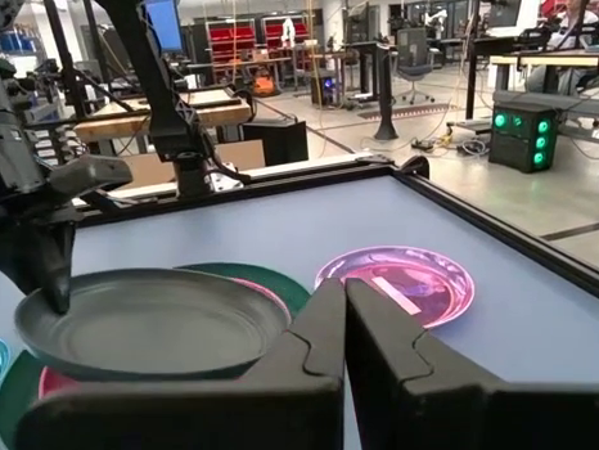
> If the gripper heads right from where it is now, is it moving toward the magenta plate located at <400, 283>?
yes
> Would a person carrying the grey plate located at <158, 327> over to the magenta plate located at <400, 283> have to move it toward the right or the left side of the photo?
right
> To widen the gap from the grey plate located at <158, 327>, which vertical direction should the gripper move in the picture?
up
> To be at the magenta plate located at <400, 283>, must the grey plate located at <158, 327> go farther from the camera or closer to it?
farther
